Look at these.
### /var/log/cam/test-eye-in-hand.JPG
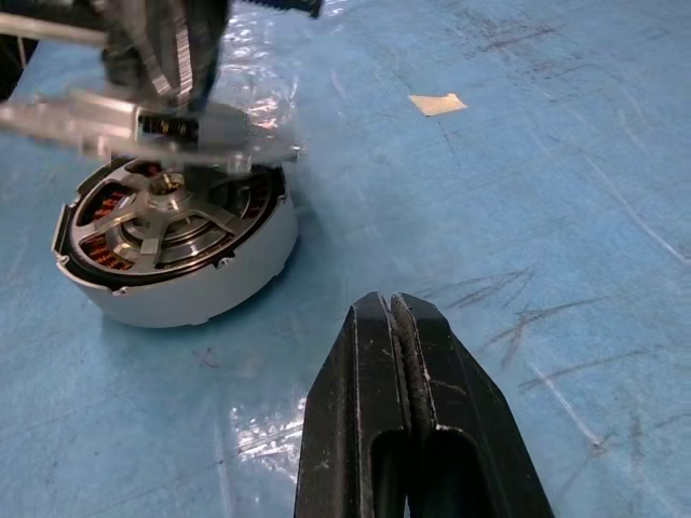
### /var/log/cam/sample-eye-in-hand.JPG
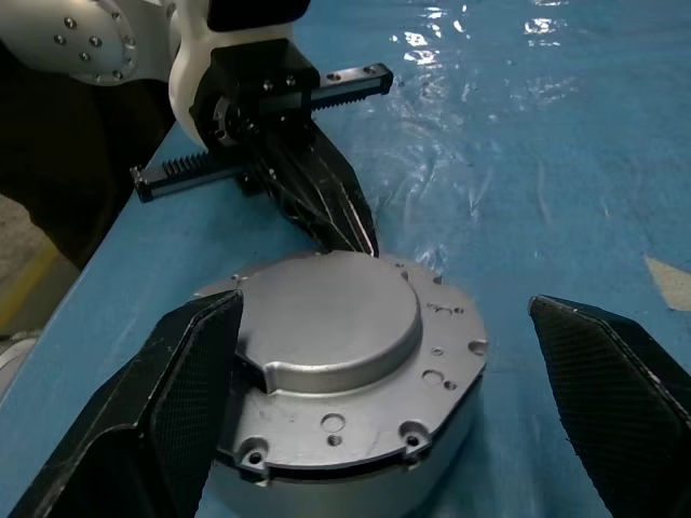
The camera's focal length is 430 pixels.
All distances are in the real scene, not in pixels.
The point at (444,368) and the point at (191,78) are 15 centimeters apart.
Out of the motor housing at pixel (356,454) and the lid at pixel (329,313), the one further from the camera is the lid.
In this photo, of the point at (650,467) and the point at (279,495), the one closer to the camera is the point at (650,467).
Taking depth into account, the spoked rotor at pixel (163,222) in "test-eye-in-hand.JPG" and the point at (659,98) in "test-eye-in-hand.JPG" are 26 centimeters apart.
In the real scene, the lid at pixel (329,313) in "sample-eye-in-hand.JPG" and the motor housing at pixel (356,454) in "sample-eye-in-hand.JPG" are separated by 4 centimeters, point to point.
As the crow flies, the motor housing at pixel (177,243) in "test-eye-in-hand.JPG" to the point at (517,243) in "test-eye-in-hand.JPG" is 13 centimeters.
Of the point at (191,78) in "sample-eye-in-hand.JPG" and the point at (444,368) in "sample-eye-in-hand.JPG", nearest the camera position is the point at (444,368) in "sample-eye-in-hand.JPG".
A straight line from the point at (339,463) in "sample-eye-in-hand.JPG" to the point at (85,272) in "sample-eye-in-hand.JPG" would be 20 centimeters long.
